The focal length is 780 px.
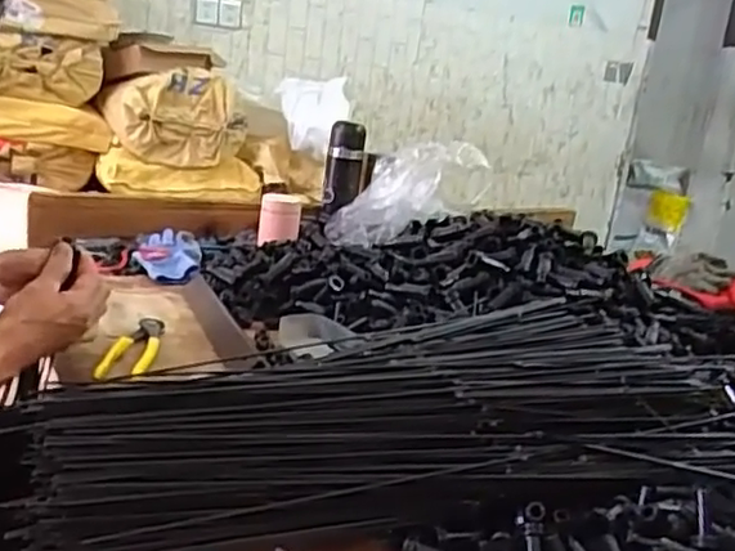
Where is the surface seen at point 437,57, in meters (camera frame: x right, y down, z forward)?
(0.254, -0.797, 2.859)

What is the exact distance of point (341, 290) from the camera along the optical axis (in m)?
0.991

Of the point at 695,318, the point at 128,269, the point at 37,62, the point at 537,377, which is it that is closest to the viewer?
the point at 537,377

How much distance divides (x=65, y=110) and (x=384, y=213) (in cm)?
135.1

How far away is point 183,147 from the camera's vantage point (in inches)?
85.94

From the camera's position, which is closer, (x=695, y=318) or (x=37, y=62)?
(x=695, y=318)

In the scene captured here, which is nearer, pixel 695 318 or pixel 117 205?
pixel 695 318

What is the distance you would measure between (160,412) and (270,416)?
79 mm

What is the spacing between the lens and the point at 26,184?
79.29 inches

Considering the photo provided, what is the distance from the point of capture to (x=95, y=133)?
2.213m

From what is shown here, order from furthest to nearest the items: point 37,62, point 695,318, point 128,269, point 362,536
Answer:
point 37,62
point 128,269
point 695,318
point 362,536

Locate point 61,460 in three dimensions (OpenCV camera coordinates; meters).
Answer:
(-0.203, 0.122, 0.519)

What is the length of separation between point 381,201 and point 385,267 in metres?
0.252

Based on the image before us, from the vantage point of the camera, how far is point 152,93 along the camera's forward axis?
2104 millimetres

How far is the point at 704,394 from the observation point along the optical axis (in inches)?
26.40

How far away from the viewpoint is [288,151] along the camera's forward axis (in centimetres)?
227.1

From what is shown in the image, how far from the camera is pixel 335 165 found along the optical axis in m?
1.337

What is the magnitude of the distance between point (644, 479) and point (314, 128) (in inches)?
73.41

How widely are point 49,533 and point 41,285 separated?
306mm

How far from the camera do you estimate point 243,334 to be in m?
0.957

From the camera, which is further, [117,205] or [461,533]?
[117,205]

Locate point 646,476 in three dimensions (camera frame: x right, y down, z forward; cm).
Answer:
(21.2, 15.3, 59.4)

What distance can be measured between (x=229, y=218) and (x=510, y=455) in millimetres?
820
